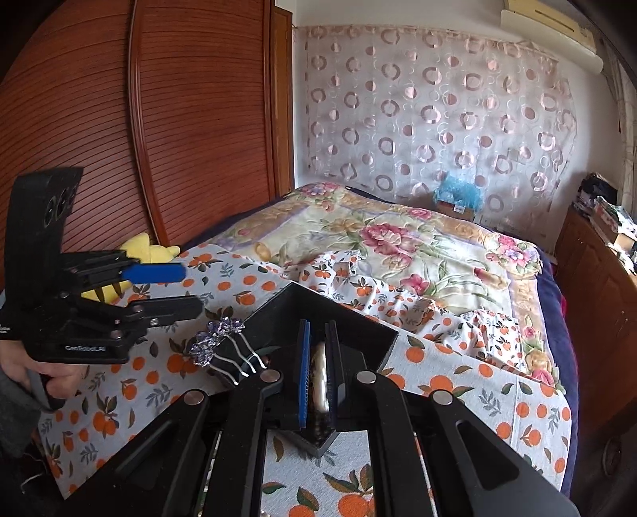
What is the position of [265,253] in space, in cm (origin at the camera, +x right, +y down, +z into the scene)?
(-18.5, -5.3, 87.2)

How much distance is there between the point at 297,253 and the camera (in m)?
0.910

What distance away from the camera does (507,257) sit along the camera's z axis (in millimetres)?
894

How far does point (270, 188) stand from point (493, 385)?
4.398 ft

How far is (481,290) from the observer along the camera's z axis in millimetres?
731

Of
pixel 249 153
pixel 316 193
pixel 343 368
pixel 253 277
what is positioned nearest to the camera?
pixel 343 368

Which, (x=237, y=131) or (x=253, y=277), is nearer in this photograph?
(x=253, y=277)

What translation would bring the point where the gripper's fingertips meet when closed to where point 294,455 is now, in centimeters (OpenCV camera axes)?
(-2.1, 12.7, 3.9)

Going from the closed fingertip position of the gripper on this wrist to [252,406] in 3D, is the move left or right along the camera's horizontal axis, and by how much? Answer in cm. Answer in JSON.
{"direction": "left", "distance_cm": 1.9}

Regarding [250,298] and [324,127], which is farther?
[324,127]

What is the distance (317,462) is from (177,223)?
97.0cm

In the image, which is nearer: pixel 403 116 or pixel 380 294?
pixel 380 294

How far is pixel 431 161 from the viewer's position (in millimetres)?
1616

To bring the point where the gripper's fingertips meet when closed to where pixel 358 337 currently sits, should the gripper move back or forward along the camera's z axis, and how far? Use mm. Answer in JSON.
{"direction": "forward", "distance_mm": 106}

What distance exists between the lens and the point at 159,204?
76.3 centimetres

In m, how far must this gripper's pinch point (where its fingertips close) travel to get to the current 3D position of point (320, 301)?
0.120

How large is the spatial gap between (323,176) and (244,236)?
148.6cm

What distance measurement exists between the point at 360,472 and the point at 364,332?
0.136m

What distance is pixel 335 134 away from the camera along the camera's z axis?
73.84 inches

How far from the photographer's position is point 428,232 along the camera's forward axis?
3.476 feet

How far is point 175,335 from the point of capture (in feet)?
0.891

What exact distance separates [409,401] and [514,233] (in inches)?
81.21

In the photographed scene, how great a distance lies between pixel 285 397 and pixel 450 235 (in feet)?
3.889

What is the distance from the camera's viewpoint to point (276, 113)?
3.607 feet

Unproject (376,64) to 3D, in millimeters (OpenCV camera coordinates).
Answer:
(455, -1568, 1355)

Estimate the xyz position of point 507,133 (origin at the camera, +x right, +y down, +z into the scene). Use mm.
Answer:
(1366, -965, 1153)

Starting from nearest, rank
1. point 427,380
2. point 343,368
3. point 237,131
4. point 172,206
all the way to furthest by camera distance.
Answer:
point 343,368 < point 427,380 < point 172,206 < point 237,131
